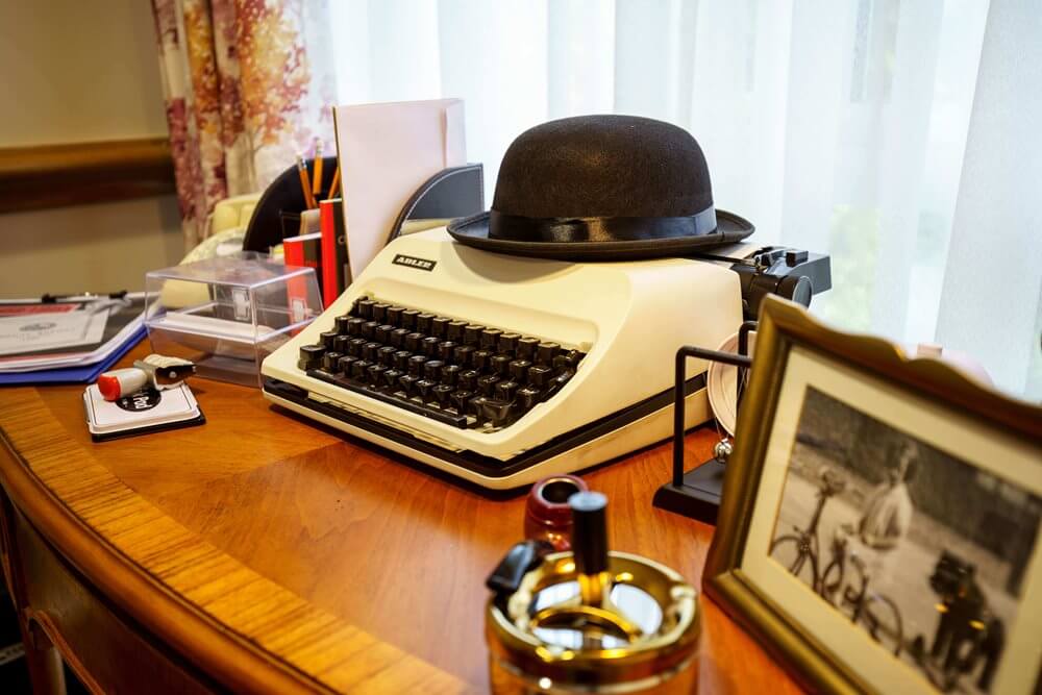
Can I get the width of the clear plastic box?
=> 12.3 centimetres.
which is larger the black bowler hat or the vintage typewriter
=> The vintage typewriter.
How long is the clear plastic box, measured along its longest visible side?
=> 17.5 centimetres.
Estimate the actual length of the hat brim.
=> 25.5 centimetres.
